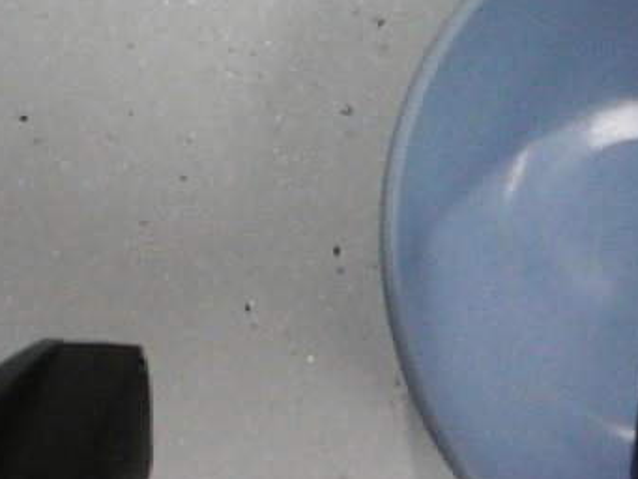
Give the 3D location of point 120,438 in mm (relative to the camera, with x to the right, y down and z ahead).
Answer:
(-21, 21, 101)

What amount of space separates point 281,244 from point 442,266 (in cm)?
4.0

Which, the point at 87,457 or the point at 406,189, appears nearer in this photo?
the point at 87,457

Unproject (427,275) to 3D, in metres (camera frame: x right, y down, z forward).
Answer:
(0.023, 0.008, 0.195)

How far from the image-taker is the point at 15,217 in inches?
8.81

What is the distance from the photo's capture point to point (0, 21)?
0.749 ft

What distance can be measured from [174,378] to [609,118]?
12.1 centimetres

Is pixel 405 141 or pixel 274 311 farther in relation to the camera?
pixel 274 311

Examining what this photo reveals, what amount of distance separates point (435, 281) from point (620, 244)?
0.049 metres

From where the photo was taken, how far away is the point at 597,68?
20.7 cm

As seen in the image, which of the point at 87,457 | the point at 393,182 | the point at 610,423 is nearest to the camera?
the point at 87,457

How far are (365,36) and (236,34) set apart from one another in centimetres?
3.2

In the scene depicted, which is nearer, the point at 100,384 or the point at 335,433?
the point at 100,384

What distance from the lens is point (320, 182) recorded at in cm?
22.2

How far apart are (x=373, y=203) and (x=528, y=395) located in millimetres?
59

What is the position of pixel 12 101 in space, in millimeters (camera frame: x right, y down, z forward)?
(-72, -33, 226)

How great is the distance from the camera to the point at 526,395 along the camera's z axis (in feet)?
0.698

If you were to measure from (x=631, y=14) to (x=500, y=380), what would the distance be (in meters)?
0.088

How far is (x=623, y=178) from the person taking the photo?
0.216 meters

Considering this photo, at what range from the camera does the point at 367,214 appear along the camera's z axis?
221 mm

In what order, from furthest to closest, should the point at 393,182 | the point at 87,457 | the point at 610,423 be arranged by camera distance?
the point at 610,423 → the point at 393,182 → the point at 87,457

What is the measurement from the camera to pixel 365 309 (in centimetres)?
21.9

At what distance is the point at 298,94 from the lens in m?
0.224
